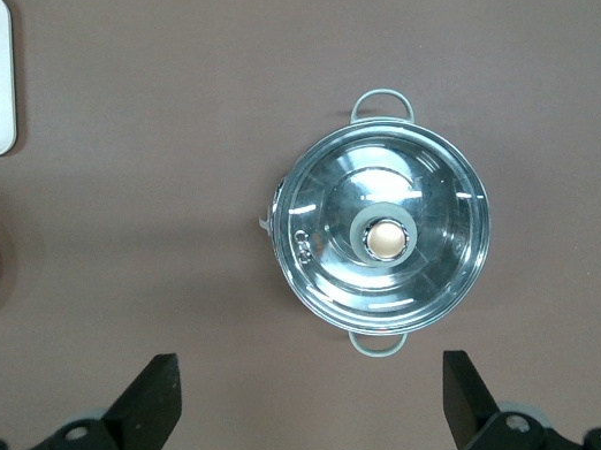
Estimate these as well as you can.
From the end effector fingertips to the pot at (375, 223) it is 28cm.
